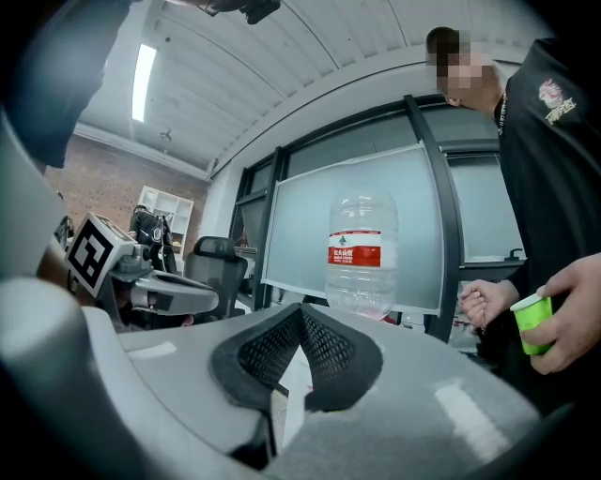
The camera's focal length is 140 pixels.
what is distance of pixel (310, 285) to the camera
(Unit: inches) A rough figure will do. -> 46
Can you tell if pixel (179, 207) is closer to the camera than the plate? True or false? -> Can't see any plate.
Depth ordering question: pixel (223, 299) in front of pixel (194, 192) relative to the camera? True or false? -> True.
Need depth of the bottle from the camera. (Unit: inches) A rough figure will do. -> 14
